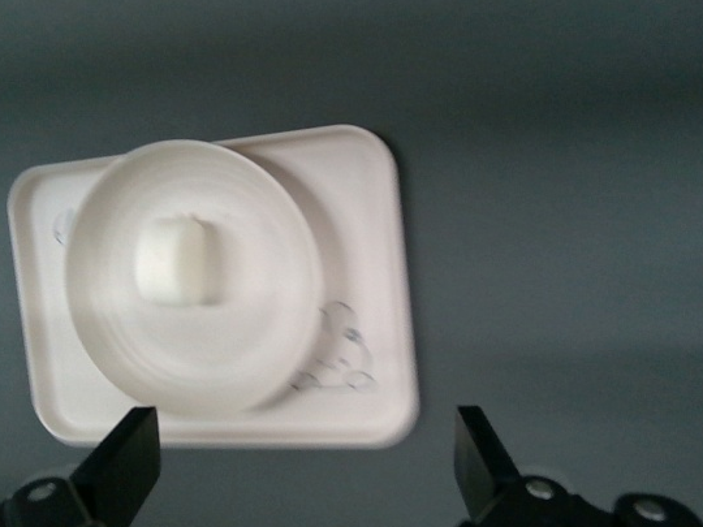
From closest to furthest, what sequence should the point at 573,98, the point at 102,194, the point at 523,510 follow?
the point at 523,510 → the point at 573,98 → the point at 102,194

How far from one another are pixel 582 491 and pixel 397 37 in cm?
33.1

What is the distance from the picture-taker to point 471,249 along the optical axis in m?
0.343

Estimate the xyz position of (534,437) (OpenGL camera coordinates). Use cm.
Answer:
(12.4, -11.8, -35.0)

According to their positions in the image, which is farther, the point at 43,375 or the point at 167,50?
the point at 43,375

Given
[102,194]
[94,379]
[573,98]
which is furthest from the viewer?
[94,379]

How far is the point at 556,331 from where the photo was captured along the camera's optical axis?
0.340 m

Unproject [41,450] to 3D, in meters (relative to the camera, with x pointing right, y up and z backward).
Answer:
(-0.263, -0.159, -0.417)

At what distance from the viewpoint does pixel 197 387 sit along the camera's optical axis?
0.383 meters

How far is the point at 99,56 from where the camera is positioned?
372 millimetres

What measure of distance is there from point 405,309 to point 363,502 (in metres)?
0.149

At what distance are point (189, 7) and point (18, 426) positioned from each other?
0.371 m

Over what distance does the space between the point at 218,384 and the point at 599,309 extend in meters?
0.274

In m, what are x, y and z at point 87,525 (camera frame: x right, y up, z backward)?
(-0.048, -0.048, -0.091)

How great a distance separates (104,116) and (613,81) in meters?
0.361

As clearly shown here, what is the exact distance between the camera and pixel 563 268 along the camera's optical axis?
33.5 centimetres

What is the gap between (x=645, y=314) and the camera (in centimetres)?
33.1

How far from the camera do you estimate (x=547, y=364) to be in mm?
344

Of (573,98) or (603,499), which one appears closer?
(573,98)

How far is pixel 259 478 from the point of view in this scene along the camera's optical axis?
15.20 inches

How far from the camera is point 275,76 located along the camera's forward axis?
352 mm

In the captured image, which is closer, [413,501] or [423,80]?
[423,80]

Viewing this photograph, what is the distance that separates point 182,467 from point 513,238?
1.000 feet
